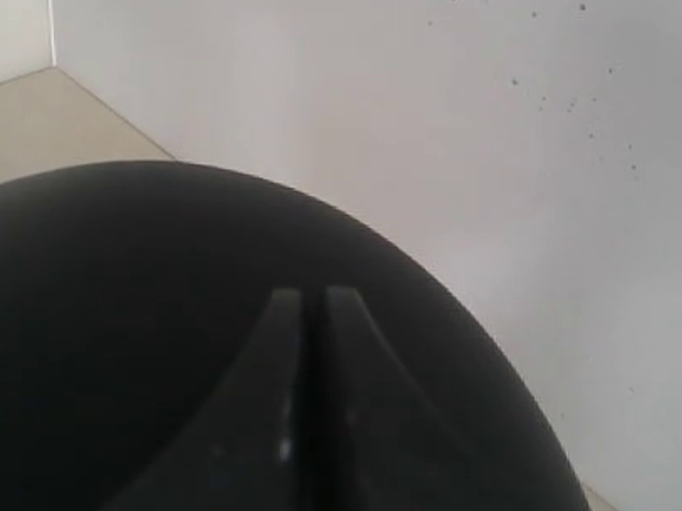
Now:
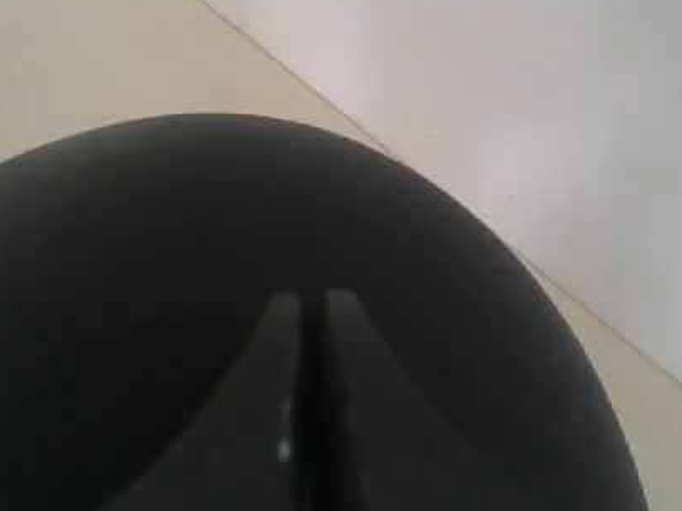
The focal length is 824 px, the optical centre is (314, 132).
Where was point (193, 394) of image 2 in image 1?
moved
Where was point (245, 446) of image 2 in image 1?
on the gripper
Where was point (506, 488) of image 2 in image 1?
on the gripper
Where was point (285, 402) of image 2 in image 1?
on the gripper
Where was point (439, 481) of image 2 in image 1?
on the gripper
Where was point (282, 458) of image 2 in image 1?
on the gripper
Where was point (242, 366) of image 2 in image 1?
on the gripper
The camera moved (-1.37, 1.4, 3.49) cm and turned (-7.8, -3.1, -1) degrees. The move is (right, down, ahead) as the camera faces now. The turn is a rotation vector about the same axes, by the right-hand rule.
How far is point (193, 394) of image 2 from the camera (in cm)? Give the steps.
Match in image 1: it moved, so can't triangulate
Depth ~ 13.2 cm
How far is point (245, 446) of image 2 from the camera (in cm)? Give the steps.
Match in image 1: it moves with the camera, so can't triangulate
Depth ~ 7.7 cm
